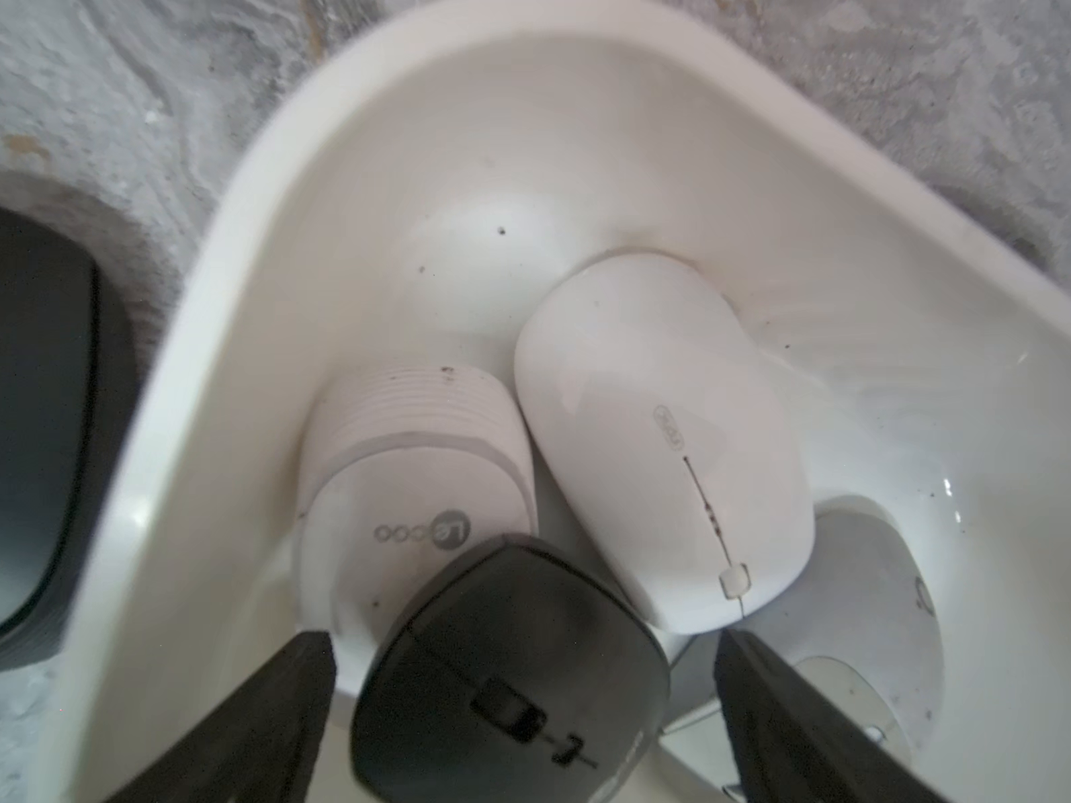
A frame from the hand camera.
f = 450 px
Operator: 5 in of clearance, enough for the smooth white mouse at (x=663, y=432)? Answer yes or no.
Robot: Yes.
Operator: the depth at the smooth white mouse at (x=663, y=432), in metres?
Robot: Approximately 0.113 m.
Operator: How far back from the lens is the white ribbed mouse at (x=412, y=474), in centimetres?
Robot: The camera is 9.7 cm from the white ribbed mouse at (x=412, y=474).
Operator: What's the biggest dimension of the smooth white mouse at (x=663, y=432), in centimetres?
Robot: That's around 9.6 cm.
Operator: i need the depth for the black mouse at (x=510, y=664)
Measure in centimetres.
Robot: The camera is 8.8 cm from the black mouse at (x=510, y=664).
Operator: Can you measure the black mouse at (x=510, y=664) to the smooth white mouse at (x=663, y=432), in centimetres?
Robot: The distance is about 6.0 cm.
